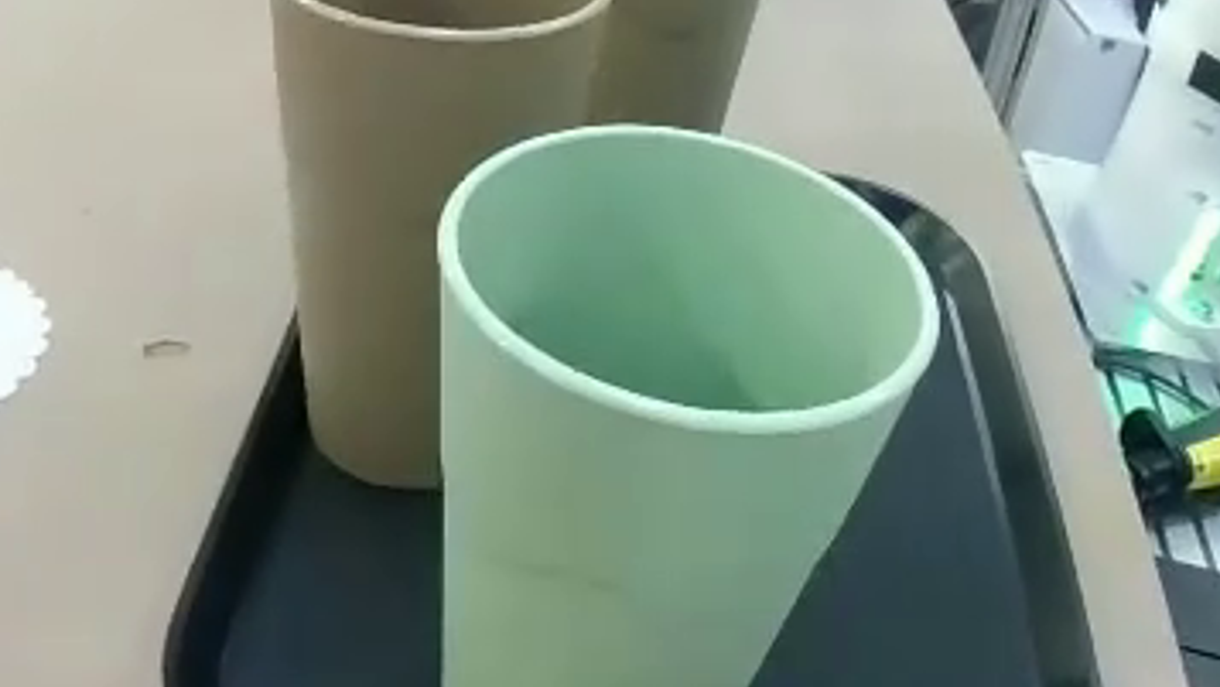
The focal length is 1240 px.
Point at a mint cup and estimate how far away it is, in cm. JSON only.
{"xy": [671, 483], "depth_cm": 18.6}
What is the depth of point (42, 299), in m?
0.443
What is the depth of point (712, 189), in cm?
24.3
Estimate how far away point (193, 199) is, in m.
0.497
